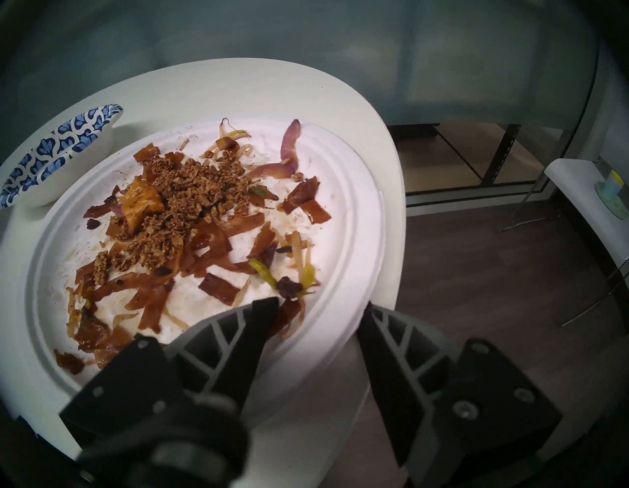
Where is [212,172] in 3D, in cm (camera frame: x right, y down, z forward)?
(-7.7, -5.2, 18.2)

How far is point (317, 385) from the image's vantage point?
0.320 feet

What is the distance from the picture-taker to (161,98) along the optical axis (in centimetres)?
35.2

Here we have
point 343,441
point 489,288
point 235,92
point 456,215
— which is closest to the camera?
point 343,441

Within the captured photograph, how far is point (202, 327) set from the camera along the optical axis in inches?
3.34

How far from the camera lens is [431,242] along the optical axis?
104.5 centimetres

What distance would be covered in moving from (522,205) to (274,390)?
160.0 cm

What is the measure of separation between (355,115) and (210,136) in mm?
153

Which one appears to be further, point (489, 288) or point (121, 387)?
point (489, 288)

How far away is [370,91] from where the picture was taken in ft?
2.409

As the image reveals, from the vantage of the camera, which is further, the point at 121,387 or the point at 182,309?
the point at 182,309

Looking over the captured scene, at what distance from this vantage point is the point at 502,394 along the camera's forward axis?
0.048 meters

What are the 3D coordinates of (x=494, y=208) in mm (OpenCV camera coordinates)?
(962, -155, 1149)

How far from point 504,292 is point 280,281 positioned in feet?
3.628

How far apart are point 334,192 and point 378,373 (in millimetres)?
108

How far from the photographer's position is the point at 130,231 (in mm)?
153

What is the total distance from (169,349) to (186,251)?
0.084 meters

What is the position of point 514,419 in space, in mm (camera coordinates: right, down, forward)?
(46, 41, 40)

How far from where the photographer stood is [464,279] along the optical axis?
0.918 m

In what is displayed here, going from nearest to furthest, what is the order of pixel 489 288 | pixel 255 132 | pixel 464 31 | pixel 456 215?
1. pixel 255 132
2. pixel 464 31
3. pixel 489 288
4. pixel 456 215

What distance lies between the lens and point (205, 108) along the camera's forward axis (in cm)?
29.6

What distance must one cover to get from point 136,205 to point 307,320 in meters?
0.146

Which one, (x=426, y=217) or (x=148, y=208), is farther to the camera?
(x=426, y=217)
